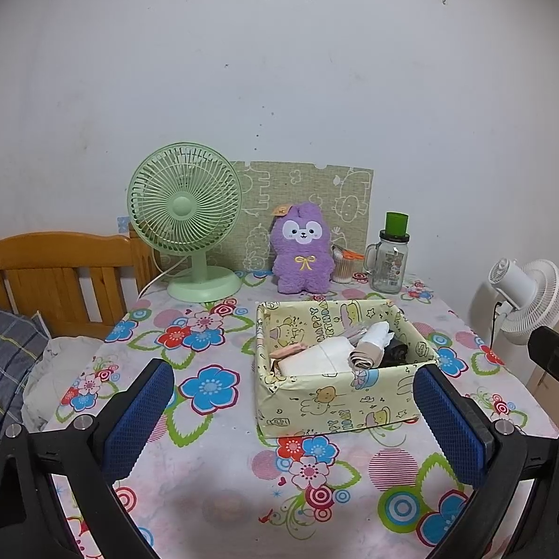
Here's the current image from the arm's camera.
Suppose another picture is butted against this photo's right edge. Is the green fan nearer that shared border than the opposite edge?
no
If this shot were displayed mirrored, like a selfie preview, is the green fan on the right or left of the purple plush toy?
right
